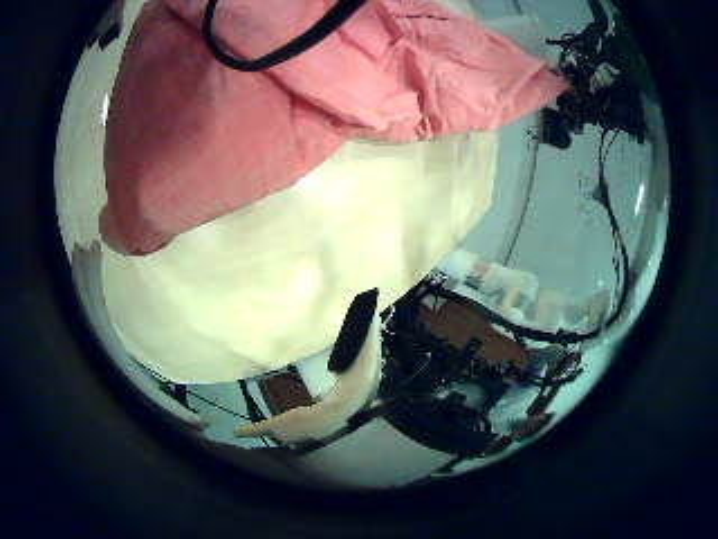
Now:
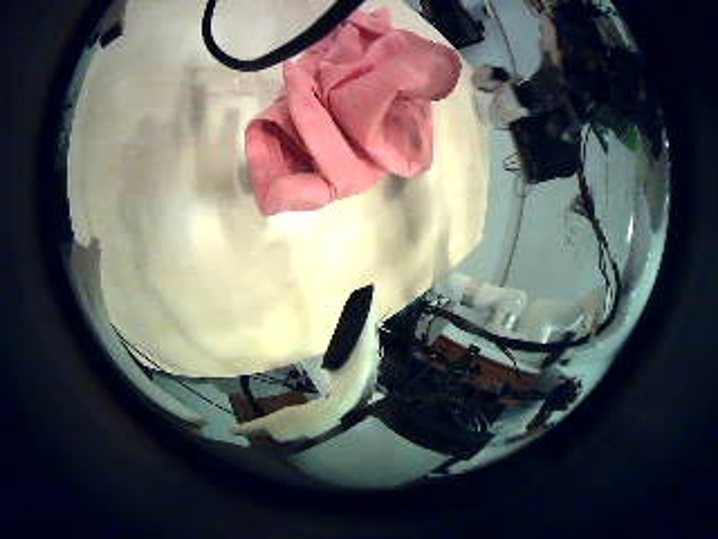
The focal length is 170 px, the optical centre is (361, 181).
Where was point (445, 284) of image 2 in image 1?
[448, 261]
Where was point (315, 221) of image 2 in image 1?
[241, 241]
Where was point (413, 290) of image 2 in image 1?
[409, 282]
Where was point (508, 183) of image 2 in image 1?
[519, 143]
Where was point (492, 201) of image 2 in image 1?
[502, 161]
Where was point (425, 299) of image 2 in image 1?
[427, 279]
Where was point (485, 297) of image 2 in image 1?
[492, 279]
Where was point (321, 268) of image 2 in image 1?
[272, 290]
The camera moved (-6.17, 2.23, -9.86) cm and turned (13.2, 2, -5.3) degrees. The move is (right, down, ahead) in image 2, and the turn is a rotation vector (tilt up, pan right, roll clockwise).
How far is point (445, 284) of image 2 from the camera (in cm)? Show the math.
Match in image 1: (448, 261)
Lens distortion: too large to triangulate
Depth by eye ≈ 47.1 cm
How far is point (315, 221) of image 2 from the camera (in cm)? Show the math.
Match in image 1: (241, 241)
Lens distortion: too large to triangulate
Depth by eye ≈ 21.2 cm
